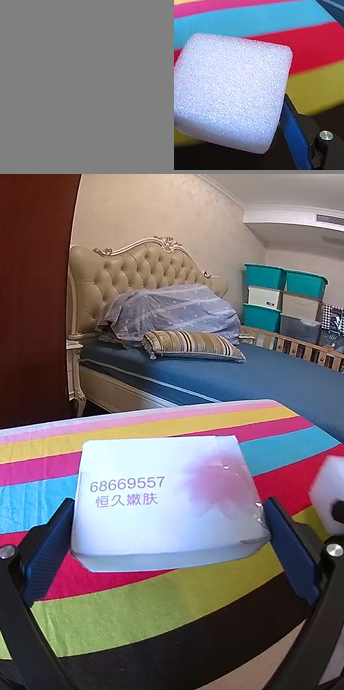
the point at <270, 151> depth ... 13.7 centimetres
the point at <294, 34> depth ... 22.1 centimetres
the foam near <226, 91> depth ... 10.1 centimetres
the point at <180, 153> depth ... 12.8 centimetres
